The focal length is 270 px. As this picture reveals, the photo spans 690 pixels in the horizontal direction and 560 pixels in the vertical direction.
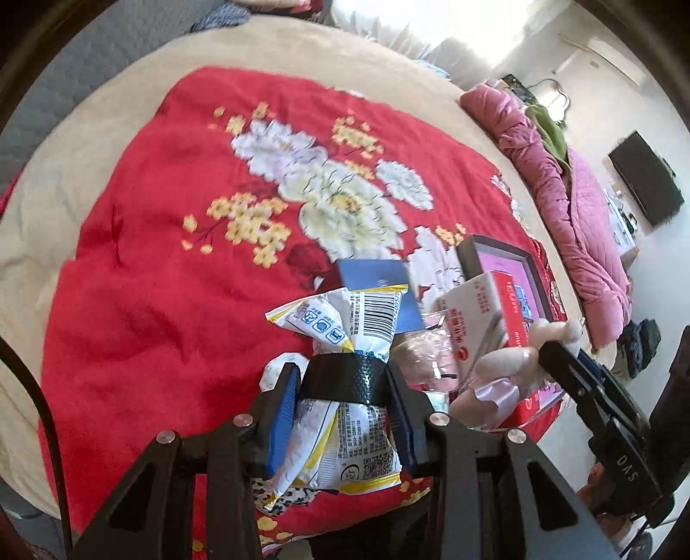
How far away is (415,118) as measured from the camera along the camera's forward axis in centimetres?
54.0

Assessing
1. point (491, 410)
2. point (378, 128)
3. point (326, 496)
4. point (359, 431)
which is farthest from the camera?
point (378, 128)

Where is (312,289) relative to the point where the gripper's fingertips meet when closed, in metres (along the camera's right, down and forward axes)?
(-0.031, -0.047, 0.142)

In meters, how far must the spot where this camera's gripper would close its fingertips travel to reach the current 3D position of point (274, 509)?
0.136

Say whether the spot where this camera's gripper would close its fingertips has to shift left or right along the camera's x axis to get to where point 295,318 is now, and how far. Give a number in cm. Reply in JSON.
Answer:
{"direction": "left", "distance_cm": 2.1}

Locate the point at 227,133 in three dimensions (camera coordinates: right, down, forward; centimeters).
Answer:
(-17.0, -24.9, 30.8)

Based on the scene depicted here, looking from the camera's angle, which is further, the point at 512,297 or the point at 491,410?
the point at 512,297

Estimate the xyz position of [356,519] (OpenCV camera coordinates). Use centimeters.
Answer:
(1.5, 22.7, 20.6)

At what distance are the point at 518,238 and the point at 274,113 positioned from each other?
0.565 m

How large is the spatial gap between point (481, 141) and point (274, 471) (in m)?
1.088

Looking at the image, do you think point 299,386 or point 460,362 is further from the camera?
point 460,362

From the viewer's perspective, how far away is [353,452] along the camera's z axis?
8.9 centimetres

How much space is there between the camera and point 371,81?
596 millimetres

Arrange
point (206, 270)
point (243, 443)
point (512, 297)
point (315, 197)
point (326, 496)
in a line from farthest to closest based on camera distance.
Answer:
point (315, 197), point (512, 297), point (206, 270), point (326, 496), point (243, 443)

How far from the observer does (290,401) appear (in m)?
0.097

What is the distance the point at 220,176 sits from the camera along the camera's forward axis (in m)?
0.275

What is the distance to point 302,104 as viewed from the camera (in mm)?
382

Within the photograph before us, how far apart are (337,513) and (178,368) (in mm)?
196

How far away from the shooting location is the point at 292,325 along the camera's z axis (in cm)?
11.8

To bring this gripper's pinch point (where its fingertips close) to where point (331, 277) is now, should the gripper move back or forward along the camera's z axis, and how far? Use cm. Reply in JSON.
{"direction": "forward", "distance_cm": 10.4}

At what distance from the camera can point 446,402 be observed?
9.50 inches

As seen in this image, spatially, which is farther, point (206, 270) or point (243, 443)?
point (206, 270)

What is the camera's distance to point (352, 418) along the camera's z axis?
0.092 m

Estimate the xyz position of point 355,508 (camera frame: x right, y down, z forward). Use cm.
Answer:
(1.3, 20.3, 20.1)

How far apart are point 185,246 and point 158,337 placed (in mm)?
92

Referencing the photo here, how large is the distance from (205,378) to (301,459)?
0.479 ft

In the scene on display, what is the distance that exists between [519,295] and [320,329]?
46.8cm
